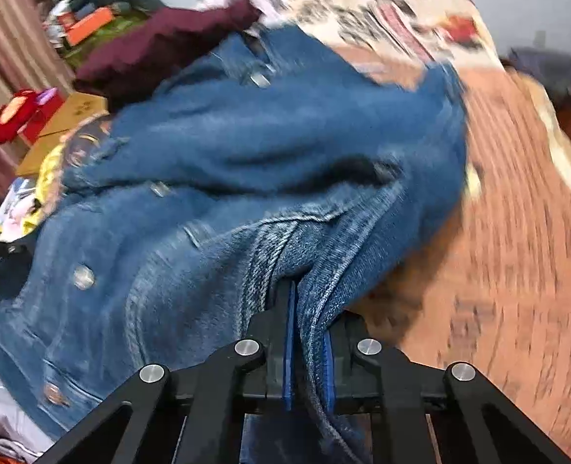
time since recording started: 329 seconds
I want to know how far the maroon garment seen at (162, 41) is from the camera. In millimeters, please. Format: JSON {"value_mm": 345}
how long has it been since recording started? 329 seconds
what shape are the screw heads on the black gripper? round
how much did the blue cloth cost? can't tell from a photo
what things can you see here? blue cloth with a pattern, maroon cloth, orange printed fabric, black gripper fingers
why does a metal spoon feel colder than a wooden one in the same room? metal conducts heat away from your hand faster than wood does.
